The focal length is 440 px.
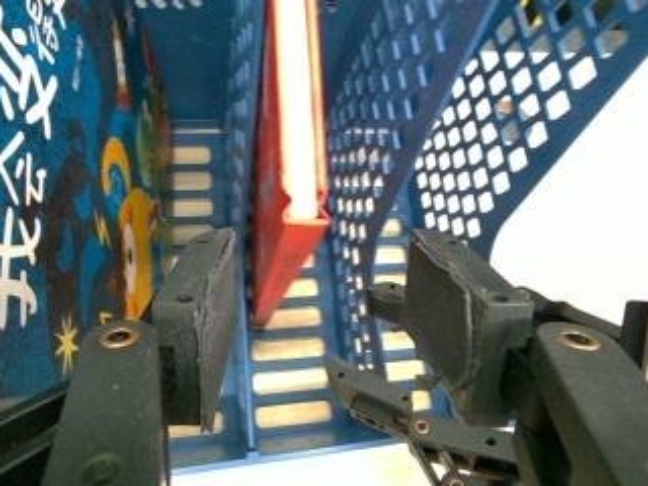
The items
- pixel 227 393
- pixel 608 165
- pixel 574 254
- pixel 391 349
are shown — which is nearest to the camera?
pixel 227 393

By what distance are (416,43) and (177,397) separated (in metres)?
0.199

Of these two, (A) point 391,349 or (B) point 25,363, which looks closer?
(B) point 25,363

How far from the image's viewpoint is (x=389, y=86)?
24.4cm

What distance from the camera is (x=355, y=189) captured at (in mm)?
307

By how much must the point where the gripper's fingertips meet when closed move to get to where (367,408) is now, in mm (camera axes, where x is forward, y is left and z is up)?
(72, -18, -62)

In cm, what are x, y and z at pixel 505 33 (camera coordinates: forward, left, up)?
(28.5, -11.3, 13.2)

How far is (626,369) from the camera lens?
6.6 centimetres

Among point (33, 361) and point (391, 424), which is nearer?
point (33, 361)

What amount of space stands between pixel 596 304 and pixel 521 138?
9.21 inches

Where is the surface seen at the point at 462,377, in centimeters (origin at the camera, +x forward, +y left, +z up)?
(8.2, -2.5, -2.4)

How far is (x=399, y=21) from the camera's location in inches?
8.99

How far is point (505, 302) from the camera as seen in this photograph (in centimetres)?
7.7

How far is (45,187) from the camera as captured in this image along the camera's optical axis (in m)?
0.122

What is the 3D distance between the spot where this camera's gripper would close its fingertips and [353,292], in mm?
207

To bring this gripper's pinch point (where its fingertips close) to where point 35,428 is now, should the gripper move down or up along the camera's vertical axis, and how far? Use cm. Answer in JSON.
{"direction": "down", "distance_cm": 2.0}

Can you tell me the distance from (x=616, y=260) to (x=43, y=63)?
0.486 meters

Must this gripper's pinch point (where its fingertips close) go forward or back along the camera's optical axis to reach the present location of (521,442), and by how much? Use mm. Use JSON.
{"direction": "back", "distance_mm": 39}

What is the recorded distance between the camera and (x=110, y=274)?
0.178 m

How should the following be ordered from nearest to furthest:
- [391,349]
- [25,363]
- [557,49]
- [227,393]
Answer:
1. [25,363]
2. [557,49]
3. [227,393]
4. [391,349]

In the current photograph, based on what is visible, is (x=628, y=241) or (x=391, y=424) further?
(x=628, y=241)

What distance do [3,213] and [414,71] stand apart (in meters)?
0.185

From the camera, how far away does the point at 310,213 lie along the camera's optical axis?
0.108 metres

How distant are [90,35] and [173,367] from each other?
0.152 metres

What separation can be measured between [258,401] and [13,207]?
10.04 inches

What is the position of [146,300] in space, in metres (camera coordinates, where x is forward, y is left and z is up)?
(0.238, 0.100, -0.032)

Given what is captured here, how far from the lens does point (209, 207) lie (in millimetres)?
355
